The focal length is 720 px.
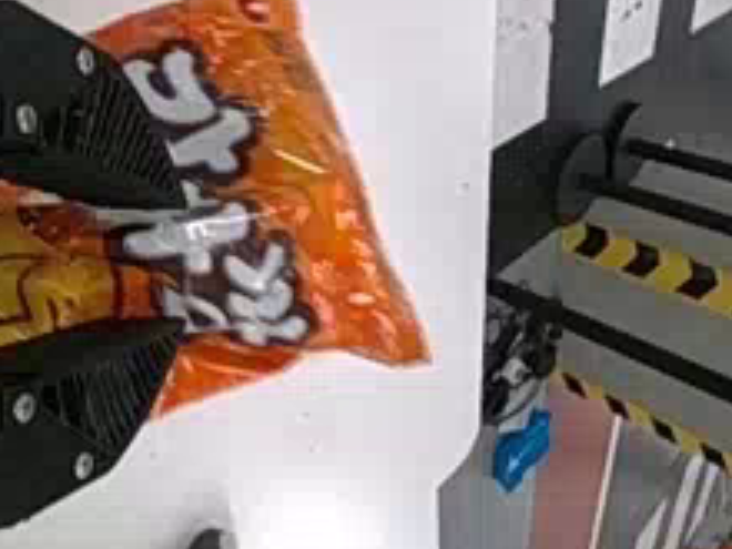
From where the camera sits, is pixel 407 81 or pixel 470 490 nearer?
pixel 407 81

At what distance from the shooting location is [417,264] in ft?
1.791

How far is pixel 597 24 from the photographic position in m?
2.171

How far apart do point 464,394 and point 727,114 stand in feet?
11.182

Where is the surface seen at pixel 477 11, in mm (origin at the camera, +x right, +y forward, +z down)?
(77, 488, -180)

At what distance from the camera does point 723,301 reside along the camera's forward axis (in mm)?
2192

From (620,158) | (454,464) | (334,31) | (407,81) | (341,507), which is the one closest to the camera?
(334,31)

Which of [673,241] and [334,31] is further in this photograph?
[673,241]

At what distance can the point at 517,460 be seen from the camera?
2.805 meters

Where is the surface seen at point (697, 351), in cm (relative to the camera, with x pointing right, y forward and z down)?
(109.3, 232.5, 25.3)

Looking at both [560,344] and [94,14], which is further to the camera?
[560,344]

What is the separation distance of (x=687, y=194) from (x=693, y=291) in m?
0.700

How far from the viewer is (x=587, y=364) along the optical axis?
2689 millimetres

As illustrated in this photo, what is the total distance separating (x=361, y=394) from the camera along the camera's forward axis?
555 mm

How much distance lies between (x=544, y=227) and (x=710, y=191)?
876 millimetres

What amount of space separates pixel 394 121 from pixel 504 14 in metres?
1.479

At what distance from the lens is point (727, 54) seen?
124.72 inches

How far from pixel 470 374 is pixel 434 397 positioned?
0.182 feet

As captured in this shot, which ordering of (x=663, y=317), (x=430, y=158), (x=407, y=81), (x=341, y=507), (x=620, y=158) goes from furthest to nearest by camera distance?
(x=620, y=158) > (x=663, y=317) > (x=341, y=507) > (x=430, y=158) > (x=407, y=81)

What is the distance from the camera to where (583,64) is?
7.232 feet

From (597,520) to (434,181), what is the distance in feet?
14.357

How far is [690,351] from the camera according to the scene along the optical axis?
7.692ft

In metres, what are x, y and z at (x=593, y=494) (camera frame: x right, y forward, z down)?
(1.306, 4.074, 1.258)
